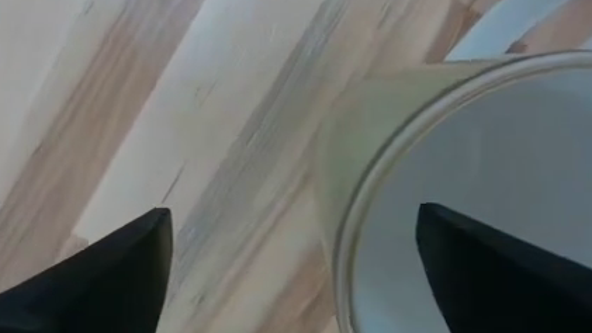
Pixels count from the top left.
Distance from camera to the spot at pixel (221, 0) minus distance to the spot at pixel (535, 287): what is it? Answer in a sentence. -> It's 11.8 centimetres farther away.
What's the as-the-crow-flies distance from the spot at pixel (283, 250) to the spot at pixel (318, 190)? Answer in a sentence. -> That's roughly 3.6 centimetres.
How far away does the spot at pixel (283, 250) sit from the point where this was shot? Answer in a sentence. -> It's roughly 21.9 centimetres from the lens.
